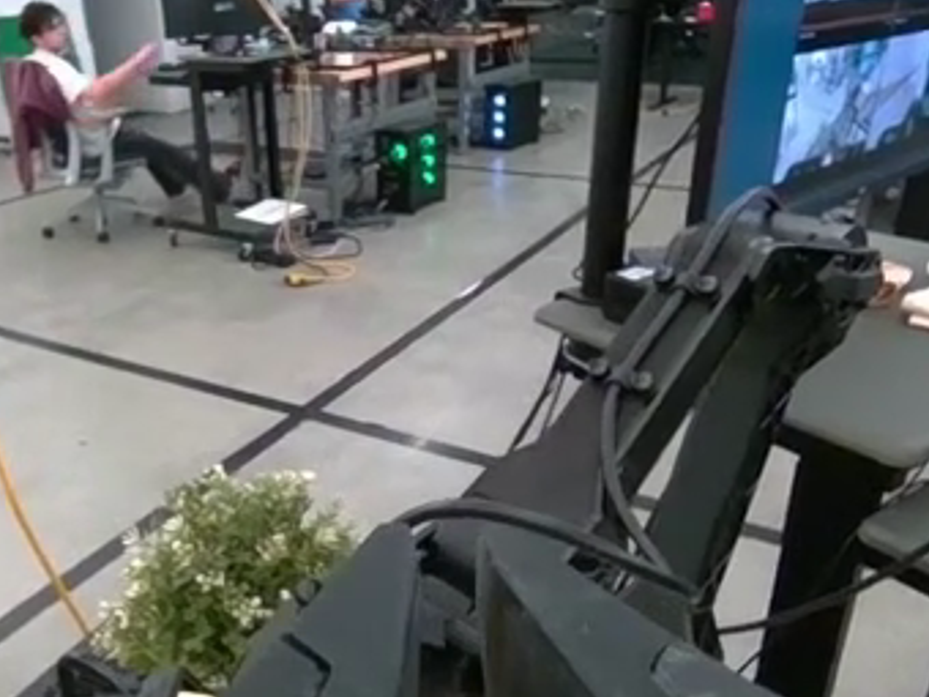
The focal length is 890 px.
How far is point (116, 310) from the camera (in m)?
3.89
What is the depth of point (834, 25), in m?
0.86
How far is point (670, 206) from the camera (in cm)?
460.1
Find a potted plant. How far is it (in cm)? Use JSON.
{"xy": [250, 542], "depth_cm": 55.9}
